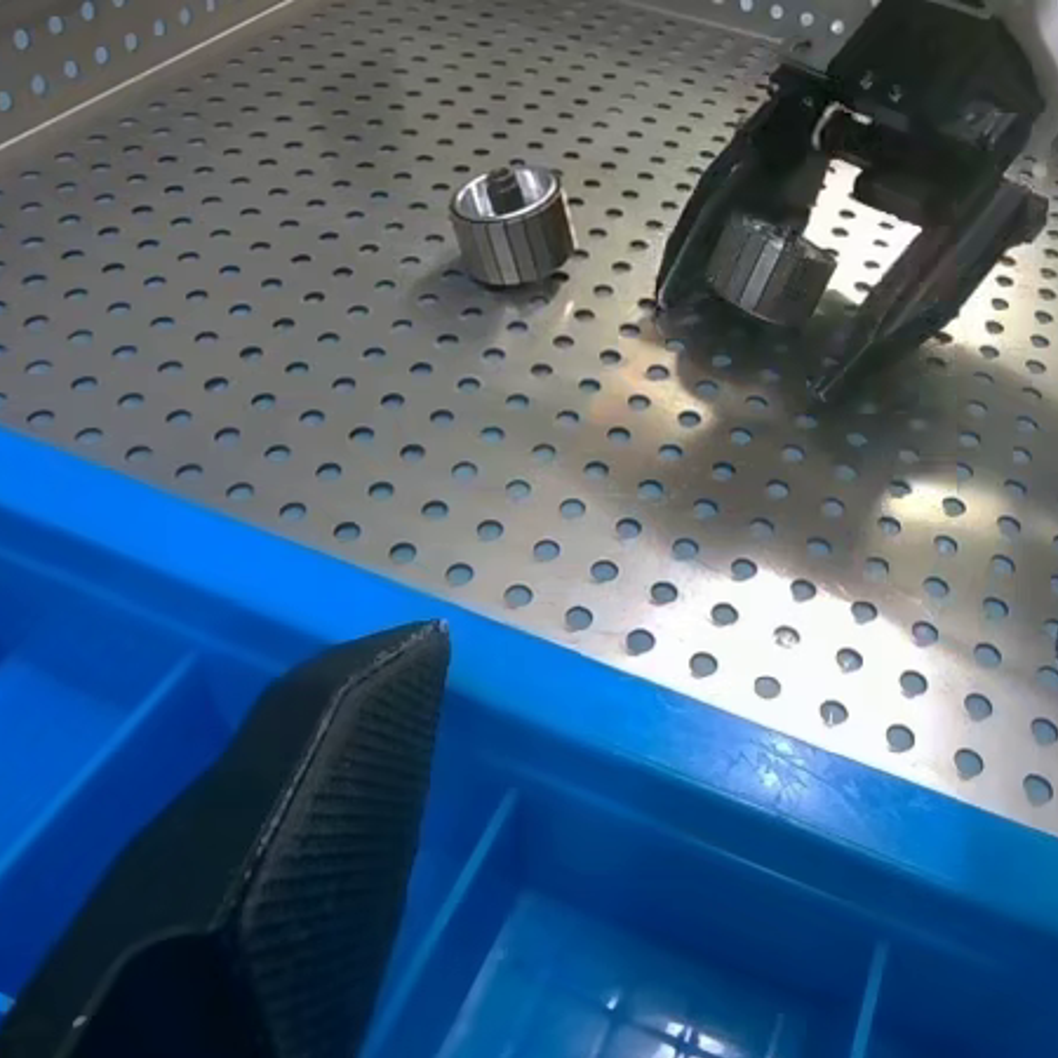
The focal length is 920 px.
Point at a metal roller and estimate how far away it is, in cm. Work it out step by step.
Position in the image: (511, 222)
Endpoints: (498, 170), (528, 282)
Size in the image = √((528 − 498)² + (282 − 170)²) = 116 px
Actual size ≈ 3.6 cm
Distance = focal length × actual size / size in the image = 920 × 3.6 / 116 = 28.6 cm
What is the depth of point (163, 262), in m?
0.284
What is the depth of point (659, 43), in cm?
41.9
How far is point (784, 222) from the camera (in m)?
0.284
